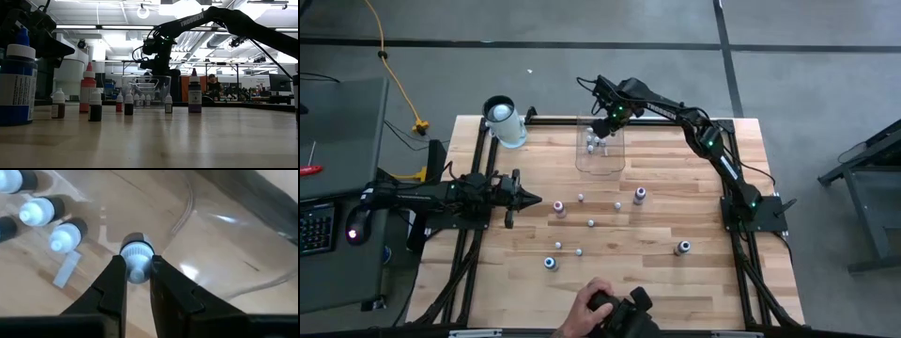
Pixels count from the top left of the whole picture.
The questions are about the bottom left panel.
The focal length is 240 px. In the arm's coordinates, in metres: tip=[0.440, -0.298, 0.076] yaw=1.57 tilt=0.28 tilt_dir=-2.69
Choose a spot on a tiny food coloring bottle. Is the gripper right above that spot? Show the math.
Tiny food coloring bottle: pixel (136, 255)
Spot straight below the gripper: (140, 238)
Error right in the picture ~ -0.001 m
Error up in the picture ~ 0.006 m (as if seen from straight overhead; perspective puts the point's pixel below the landing spot)
Picture right, in the arm's axes = (cos(yaw), sin(yaw)) = (cos(1.57), sin(1.57)) = (0.001, 1.000)
Picture up, in the arm's axes = (-sin(yaw), cos(yaw)) = (-1.000, 0.001)
Move = error right * picture right + error up * picture up = -0.001 * (0.001, 1.000) + 0.006 * (-1.000, 0.001) = (-0.006, -0.001) m
Goal = tip + move = (0.440, -0.298) + (-0.006, -0.001) = (0.434, -0.299) m
Length of the move = sqrt((-0.006)**2 + (-0.001)**2) = 0.006 m
Lined up (within 0.02 m)? 0.006 < 0.02, so yes
